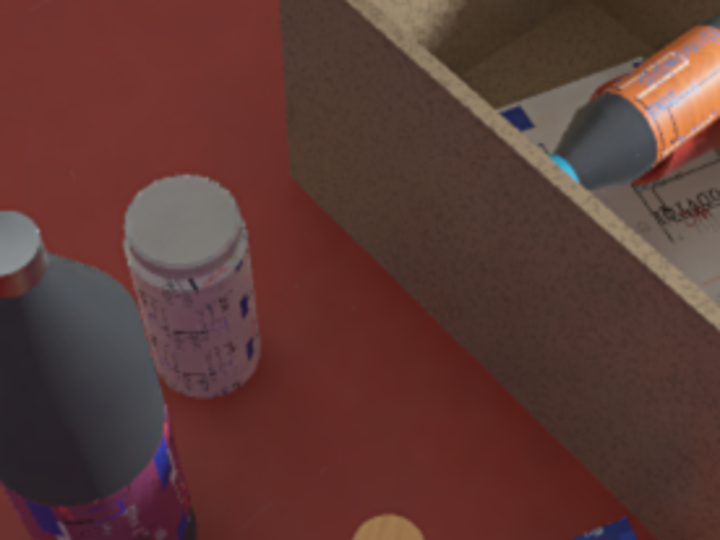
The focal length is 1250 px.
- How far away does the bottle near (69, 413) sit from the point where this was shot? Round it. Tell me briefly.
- About 0.53 metres.
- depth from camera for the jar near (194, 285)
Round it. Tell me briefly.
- 0.68 metres from the camera.
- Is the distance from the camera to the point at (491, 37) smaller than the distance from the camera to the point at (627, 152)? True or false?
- false
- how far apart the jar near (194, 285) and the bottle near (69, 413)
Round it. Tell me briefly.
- 0.17 metres or so.
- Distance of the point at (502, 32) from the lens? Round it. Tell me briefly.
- 0.94 metres.
